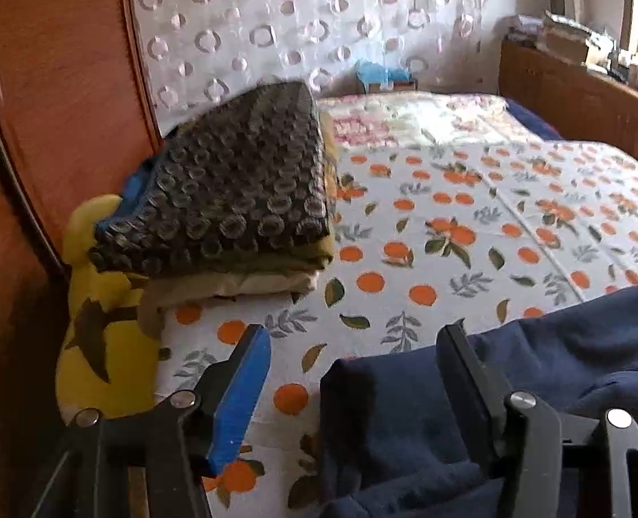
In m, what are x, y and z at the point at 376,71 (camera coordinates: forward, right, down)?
(1.764, 0.308, -1.069)

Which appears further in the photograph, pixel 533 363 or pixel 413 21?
pixel 413 21

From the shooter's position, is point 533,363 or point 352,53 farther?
point 352,53

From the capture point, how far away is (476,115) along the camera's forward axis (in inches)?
46.12

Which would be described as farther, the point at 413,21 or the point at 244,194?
the point at 413,21

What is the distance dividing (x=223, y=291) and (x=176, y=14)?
197.1 centimetres

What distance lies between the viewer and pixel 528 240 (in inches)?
10.47

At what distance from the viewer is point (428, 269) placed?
25.1 centimetres

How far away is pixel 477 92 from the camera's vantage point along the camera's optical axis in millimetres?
1948

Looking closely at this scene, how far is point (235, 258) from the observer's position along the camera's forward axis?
0.741 ft

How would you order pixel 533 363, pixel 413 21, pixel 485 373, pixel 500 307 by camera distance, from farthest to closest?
pixel 413 21
pixel 500 307
pixel 533 363
pixel 485 373

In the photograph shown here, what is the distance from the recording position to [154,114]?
3.449 feet

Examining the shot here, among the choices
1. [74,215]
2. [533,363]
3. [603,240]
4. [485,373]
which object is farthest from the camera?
[74,215]

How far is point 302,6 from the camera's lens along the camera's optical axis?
154.4cm

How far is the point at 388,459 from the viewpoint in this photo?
14.1 centimetres

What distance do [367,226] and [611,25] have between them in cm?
221.8

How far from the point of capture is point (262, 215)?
0.20 m

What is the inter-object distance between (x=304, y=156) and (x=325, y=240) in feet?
0.23

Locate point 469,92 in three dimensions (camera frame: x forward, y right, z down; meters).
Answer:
(1.943, 0.970, -1.098)

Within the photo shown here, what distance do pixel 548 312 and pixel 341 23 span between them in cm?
197.6

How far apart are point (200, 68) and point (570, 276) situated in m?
2.03

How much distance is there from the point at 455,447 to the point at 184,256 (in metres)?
0.19

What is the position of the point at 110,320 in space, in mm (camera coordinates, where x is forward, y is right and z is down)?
(333, -233, 69)
